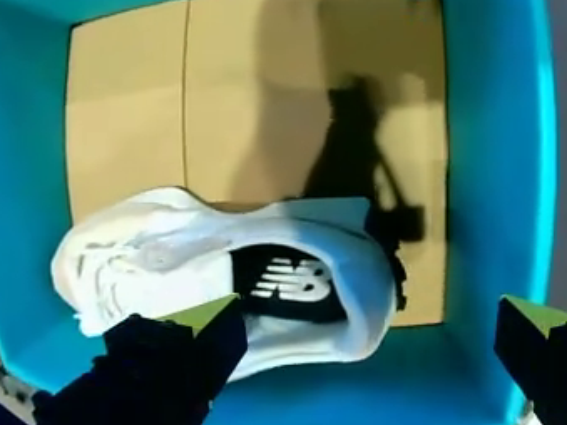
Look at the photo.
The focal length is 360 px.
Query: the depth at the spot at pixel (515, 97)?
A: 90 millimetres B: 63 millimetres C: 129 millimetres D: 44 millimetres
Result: C
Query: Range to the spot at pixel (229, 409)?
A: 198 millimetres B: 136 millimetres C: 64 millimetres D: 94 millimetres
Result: A
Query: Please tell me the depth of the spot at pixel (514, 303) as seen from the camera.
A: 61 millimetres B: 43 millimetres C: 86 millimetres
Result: C
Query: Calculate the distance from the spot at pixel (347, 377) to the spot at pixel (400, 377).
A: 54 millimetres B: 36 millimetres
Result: B
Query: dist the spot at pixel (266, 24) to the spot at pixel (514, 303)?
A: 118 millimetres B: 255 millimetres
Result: B
